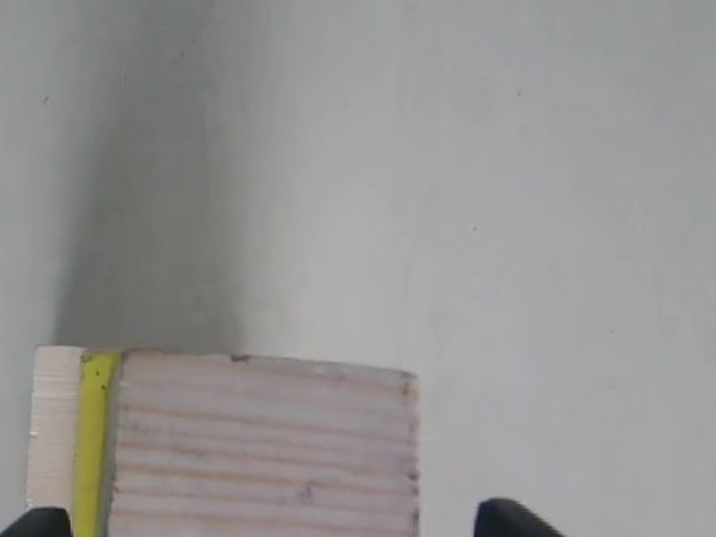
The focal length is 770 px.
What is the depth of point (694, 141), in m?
0.407
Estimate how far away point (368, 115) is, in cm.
36.2
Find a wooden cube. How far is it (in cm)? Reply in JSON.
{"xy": [260, 504], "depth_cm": 12.1}
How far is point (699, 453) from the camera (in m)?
0.373
